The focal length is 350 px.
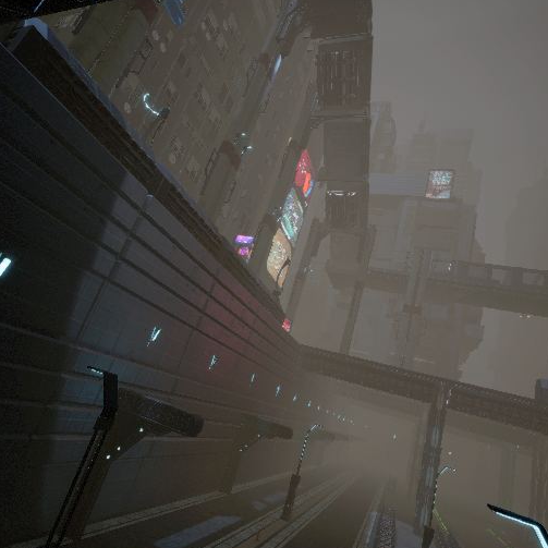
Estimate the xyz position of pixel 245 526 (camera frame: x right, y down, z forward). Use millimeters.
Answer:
(-1427, 12825, 17230)

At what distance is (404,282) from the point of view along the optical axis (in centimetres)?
4764

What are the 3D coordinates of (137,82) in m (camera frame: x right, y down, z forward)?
(-9.88, -13.88, 25.87)

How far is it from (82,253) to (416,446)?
48329mm

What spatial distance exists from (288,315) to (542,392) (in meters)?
25.0

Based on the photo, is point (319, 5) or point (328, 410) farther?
point (328, 410)

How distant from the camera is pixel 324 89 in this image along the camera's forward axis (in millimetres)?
34201

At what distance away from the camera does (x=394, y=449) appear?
257ft

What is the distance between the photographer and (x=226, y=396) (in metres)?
20.9

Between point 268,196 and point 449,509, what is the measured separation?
51316mm

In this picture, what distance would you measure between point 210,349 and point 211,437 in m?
5.58

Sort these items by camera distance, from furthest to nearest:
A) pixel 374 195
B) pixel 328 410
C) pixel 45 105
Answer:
pixel 374 195 > pixel 328 410 > pixel 45 105

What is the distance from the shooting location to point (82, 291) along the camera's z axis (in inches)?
449

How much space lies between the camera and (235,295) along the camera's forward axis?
802 inches

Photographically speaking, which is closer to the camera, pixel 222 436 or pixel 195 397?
pixel 195 397

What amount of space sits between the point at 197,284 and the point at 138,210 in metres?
4.85

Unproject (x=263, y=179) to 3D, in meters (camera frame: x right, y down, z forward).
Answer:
(-1.30, -11.37, 42.55)

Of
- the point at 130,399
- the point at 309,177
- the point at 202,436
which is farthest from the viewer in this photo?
the point at 309,177

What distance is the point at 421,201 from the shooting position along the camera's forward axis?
64736 millimetres

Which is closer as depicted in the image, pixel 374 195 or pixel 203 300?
pixel 203 300

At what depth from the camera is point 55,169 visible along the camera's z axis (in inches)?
390

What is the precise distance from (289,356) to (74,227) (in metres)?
23.0

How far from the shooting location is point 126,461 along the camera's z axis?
46.9 feet
